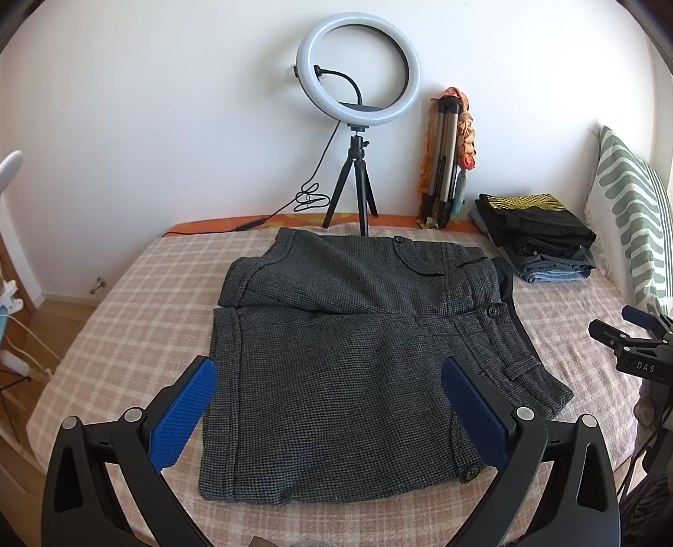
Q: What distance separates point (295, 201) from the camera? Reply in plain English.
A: It's roughly 56.5 centimeters from the lens.
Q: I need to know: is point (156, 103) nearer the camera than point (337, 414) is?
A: No.
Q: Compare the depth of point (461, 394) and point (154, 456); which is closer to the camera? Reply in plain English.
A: Point (154, 456), by the look of it.
